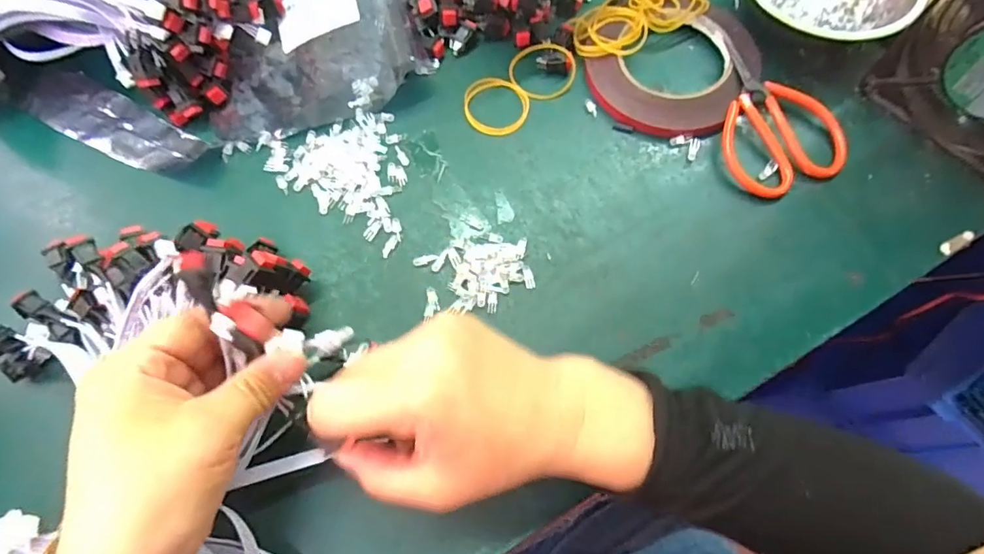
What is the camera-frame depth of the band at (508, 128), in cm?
36.9
